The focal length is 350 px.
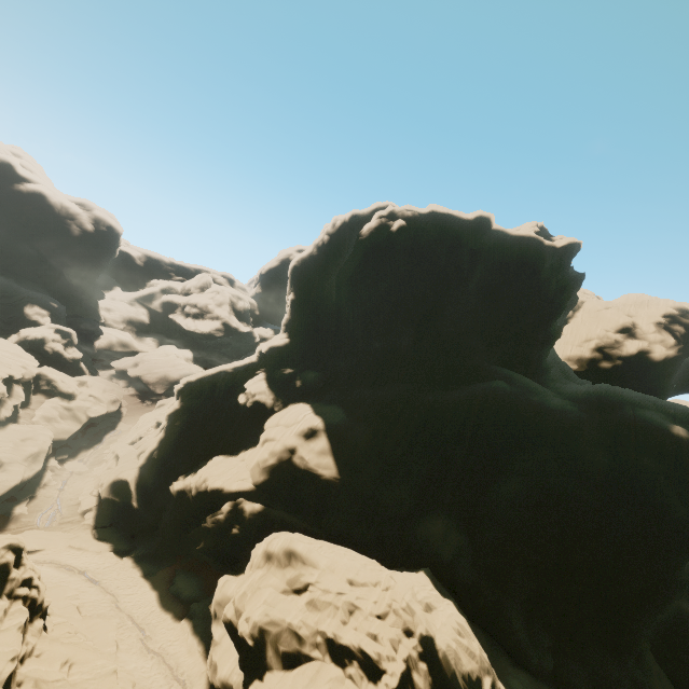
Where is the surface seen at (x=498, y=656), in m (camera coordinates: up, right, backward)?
(-20.23, 10.02, -22.36)

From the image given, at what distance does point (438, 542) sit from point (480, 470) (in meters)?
8.34

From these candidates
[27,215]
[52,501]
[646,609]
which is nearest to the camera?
[646,609]

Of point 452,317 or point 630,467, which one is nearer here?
point 630,467

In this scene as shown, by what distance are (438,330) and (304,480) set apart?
21.3 metres

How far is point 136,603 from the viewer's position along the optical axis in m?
28.9

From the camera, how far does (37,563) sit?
1185 inches

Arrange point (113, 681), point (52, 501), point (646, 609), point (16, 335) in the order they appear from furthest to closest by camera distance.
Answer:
point (16, 335), point (52, 501), point (646, 609), point (113, 681)

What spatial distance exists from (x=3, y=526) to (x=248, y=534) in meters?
24.8

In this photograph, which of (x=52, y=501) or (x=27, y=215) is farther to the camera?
(x=27, y=215)

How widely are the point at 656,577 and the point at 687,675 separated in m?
7.75

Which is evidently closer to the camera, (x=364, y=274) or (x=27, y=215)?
(x=364, y=274)

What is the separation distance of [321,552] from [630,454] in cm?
2443

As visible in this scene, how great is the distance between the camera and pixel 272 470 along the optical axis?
101ft

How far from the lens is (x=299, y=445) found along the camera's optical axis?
1241 inches

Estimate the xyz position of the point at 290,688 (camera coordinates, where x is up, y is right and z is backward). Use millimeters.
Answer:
(-16459, -2573, -16500)

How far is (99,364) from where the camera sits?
259 ft

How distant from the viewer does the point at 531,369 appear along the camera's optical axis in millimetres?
40952

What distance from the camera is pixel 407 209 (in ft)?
127

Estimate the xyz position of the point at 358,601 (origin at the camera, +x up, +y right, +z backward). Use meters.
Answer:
(-14.59, 0.81, -19.61)

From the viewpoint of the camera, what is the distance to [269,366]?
41.5 meters

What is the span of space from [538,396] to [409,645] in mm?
25629

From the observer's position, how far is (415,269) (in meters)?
37.5
